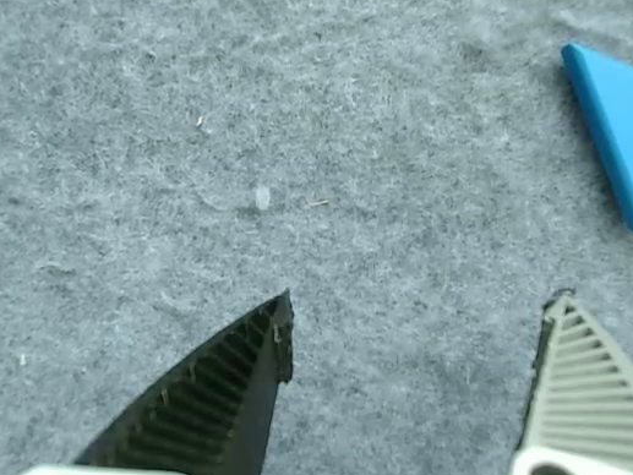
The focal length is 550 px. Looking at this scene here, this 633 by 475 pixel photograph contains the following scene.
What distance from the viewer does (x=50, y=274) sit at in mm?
152

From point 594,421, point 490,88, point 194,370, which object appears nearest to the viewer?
point 594,421

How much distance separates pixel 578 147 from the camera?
13.7 cm

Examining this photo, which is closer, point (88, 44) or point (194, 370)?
point (194, 370)

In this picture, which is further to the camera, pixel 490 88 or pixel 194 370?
pixel 490 88

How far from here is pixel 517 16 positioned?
13.5 cm

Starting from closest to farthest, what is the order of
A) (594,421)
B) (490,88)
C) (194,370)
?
(594,421)
(194,370)
(490,88)

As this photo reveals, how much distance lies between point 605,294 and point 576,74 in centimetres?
5.5

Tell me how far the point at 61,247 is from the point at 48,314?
1.9 centimetres

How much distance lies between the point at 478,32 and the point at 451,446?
10.7 cm

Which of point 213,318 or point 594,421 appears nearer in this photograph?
point 594,421

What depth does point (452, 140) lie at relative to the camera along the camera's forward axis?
0.139 m

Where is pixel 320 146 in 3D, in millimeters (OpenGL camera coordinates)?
(1, 24, -142)

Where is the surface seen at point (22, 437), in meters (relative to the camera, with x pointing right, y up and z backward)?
(-0.083, -0.056, -0.158)

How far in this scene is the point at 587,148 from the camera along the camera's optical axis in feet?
0.449

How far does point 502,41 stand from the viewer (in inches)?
5.35

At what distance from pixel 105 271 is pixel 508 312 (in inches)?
4.22

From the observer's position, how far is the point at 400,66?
0.139m

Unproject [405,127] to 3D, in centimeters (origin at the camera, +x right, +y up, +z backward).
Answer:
(2.3, 2.8, -14.0)

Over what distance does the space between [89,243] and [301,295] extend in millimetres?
59

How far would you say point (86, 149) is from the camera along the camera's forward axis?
148mm

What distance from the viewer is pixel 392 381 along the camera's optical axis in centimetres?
14.7
